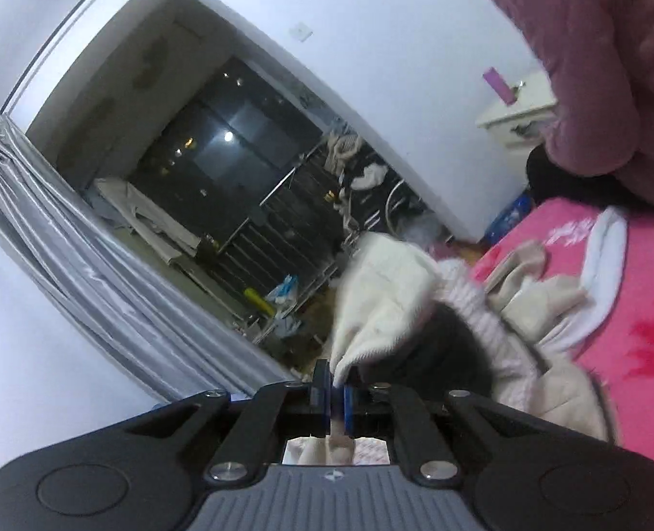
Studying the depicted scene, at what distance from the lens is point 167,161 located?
3.059 m

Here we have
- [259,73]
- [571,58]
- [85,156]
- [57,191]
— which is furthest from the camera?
[259,73]

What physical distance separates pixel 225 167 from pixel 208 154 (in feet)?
0.715

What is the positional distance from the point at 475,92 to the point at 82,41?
2120 millimetres

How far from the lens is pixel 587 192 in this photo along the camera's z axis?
0.532 metres

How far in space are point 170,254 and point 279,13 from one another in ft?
5.963

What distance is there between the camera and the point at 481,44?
128.7 centimetres

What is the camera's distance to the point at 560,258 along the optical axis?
53.0 centimetres

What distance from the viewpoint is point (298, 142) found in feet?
10.419

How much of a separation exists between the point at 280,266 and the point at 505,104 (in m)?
2.508

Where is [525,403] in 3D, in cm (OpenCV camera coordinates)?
(21.6, 14.8, 32.6)

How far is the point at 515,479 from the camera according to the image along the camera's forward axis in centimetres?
5.1

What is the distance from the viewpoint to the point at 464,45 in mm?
1328

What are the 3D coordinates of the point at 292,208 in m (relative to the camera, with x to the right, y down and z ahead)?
(-0.310, -0.522, 3.245)

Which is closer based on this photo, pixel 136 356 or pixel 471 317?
pixel 471 317

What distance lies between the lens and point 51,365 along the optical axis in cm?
135.2

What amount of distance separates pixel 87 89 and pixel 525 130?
2.794 m

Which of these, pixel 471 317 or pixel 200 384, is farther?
pixel 200 384

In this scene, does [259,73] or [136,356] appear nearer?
[136,356]

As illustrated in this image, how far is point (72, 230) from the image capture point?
138.0 cm

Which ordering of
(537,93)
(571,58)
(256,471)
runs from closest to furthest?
(256,471)
(571,58)
(537,93)

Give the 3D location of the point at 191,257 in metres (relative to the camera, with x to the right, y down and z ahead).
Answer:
(-1.157, -0.078, 2.914)

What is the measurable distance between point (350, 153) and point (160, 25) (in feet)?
6.323
